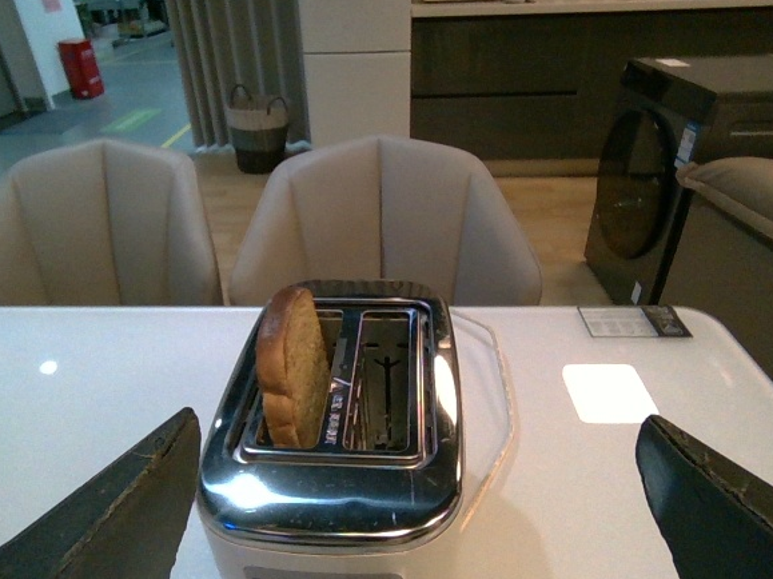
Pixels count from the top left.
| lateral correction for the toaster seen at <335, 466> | Left |
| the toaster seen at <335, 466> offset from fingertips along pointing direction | 0.131 m |
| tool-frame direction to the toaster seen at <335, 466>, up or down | Down |
